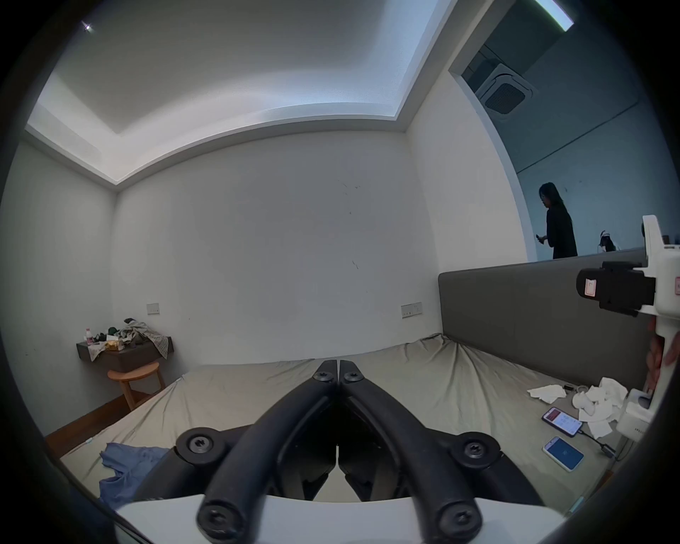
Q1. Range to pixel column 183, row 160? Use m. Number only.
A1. 1.354

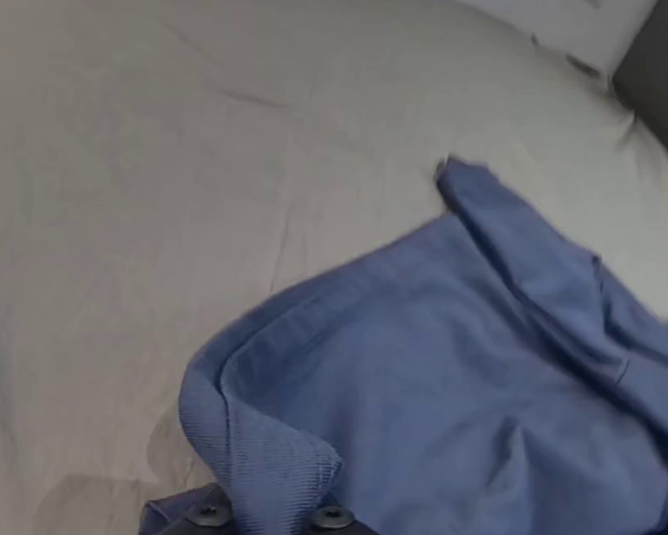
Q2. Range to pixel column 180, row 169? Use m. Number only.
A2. 0.265

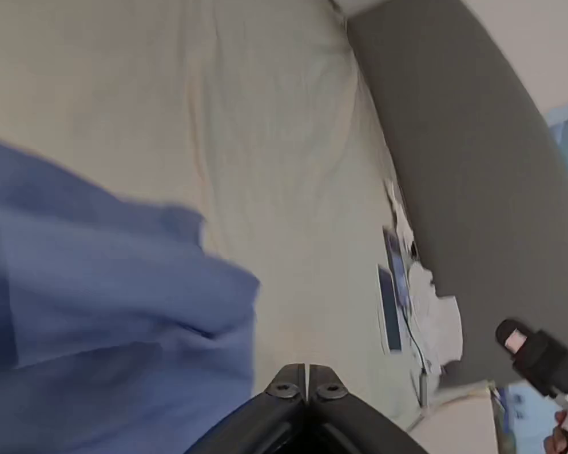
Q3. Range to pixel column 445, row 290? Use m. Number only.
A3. 0.761

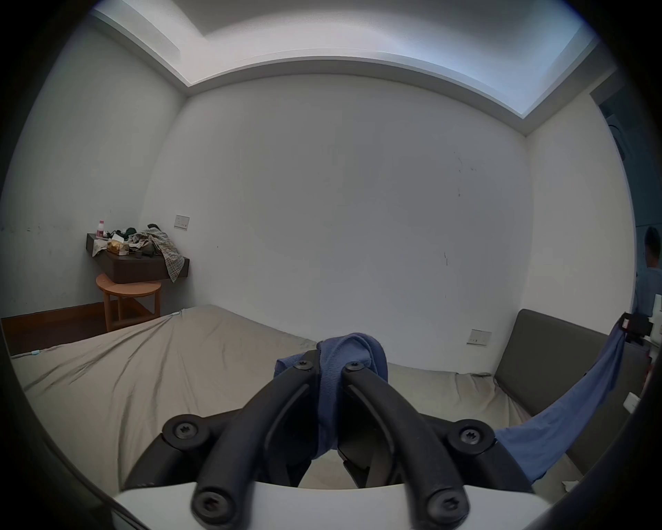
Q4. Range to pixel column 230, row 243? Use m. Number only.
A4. 1.138

